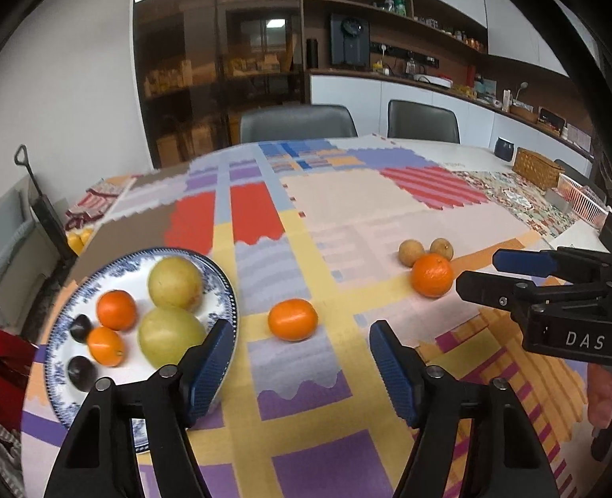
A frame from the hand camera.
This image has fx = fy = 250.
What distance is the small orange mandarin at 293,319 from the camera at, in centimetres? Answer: about 16.0 cm
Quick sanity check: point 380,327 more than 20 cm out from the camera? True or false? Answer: false
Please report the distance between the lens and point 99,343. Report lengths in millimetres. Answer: about 126 mm
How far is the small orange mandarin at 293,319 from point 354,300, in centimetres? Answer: about 6.5 cm
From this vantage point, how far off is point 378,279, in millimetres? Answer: about 220 mm
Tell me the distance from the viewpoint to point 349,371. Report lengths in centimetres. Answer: about 15.1 cm
